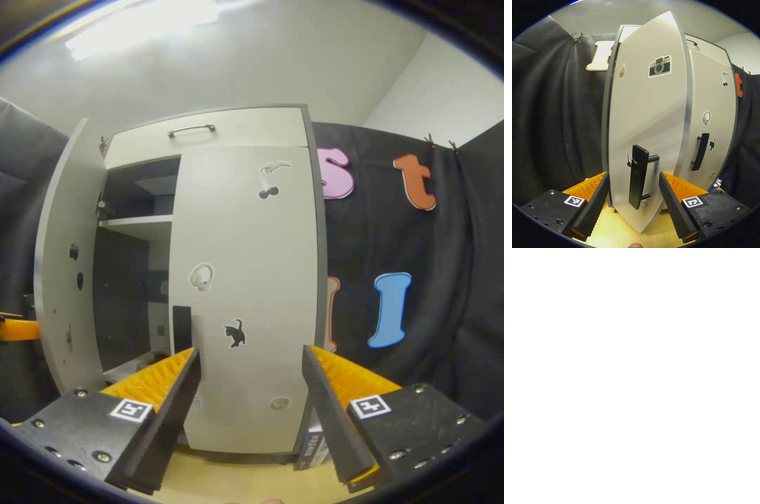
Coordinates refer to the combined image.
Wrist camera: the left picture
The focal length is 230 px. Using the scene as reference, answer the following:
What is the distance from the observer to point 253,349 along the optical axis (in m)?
0.363

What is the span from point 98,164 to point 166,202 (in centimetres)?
32.4

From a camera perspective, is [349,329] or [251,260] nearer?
[251,260]

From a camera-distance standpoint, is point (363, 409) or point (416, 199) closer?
point (363, 409)

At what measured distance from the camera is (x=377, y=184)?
2.333ft

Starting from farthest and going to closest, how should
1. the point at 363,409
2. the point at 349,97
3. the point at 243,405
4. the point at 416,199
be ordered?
the point at 349,97, the point at 416,199, the point at 243,405, the point at 363,409

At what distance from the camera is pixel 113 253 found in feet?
1.720

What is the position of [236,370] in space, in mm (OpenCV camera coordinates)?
(-27, 246, 360)

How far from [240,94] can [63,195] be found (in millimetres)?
2084

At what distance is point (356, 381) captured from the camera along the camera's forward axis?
0.089 meters

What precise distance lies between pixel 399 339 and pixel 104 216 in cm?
106.7

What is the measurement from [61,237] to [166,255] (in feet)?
1.311

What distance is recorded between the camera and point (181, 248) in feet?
1.315

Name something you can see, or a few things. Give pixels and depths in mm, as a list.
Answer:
- shoe cabinet (220, 133): 441 mm

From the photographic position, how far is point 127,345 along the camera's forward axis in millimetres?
551

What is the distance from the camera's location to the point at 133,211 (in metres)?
0.605

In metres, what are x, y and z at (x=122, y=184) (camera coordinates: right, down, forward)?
(-0.366, -0.221, 0.539)

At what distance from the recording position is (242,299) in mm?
377
